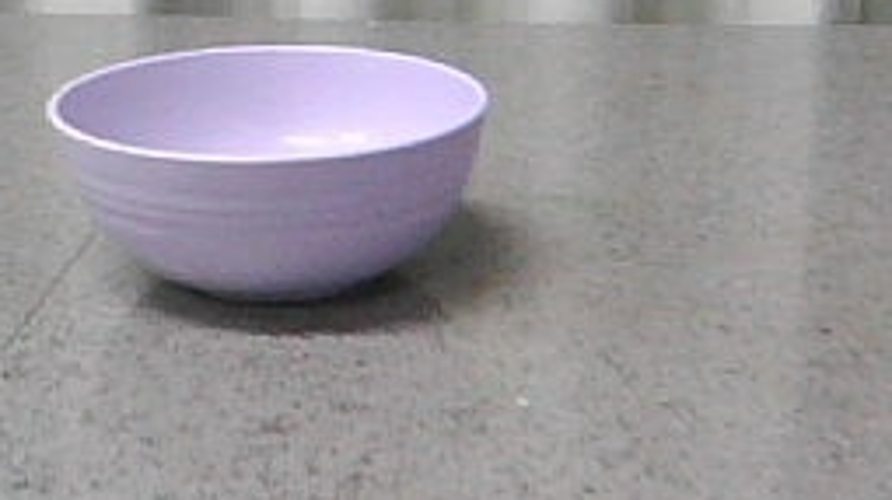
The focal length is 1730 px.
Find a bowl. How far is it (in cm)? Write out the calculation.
Location: (260, 169)
Endpoints: (71, 173), (466, 173)
Apparent span = 466 - 71 = 395 px
Physical span ≈ 11.3 cm
Distance = focal length · physical span / apparent span = 1730 · 11.3 / 395 = 49.5 cm
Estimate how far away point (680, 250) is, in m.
0.577
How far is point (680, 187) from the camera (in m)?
0.637
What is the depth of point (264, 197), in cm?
47.5
